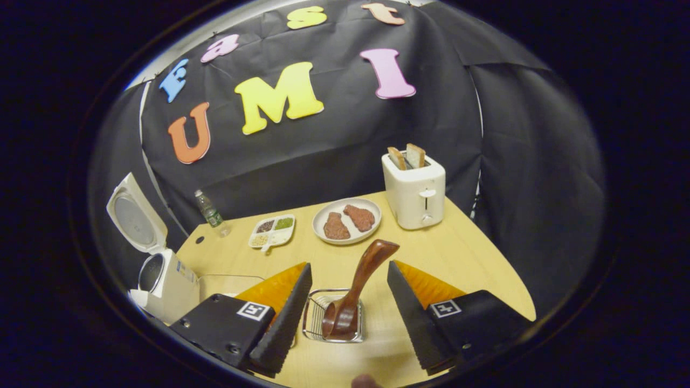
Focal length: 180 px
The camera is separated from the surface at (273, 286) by 10 cm.
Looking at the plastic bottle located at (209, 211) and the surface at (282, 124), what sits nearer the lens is the plastic bottle located at (209, 211).
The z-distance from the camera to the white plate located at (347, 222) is 50 cm.
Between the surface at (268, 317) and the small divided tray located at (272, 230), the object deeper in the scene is the small divided tray located at (272, 230).
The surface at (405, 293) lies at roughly 10 cm from the camera.
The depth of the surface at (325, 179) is 69 cm.
